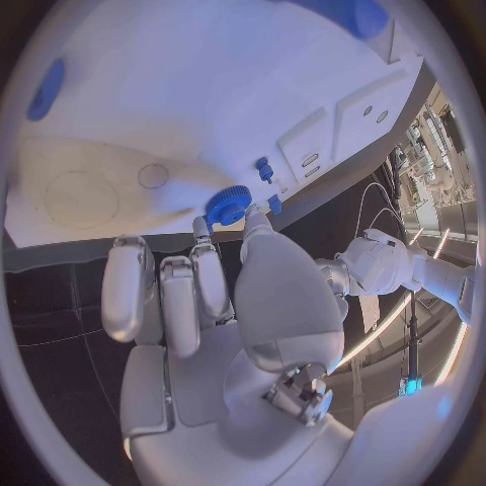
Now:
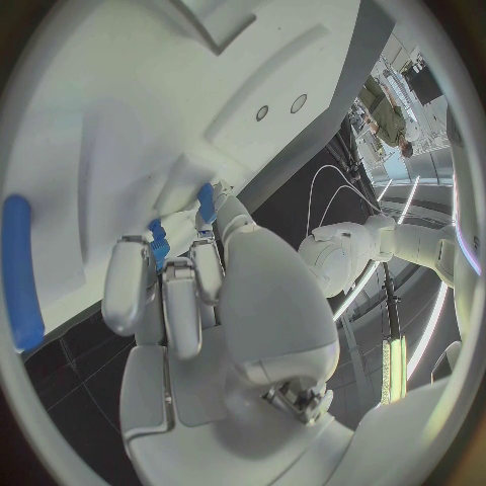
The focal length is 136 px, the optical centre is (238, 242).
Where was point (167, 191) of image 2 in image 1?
[300, 131]
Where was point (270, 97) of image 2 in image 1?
[374, 103]
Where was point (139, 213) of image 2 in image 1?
[270, 134]
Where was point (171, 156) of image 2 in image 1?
[319, 103]
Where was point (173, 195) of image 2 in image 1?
[301, 138]
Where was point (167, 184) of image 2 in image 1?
[302, 125]
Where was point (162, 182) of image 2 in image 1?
[300, 120]
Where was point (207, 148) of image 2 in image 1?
[332, 116]
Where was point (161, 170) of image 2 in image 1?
[308, 108]
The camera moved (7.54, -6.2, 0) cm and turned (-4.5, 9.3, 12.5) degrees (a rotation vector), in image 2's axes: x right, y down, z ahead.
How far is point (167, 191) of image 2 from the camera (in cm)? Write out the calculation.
Same point in image 1: (300, 131)
Lens distortion: too large to triangulate
Estimated depth ≈ 9.7 cm
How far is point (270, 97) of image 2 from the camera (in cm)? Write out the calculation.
Same point in image 1: (374, 103)
Lens distortion: too large to triangulate
Estimated depth ≈ 7.5 cm
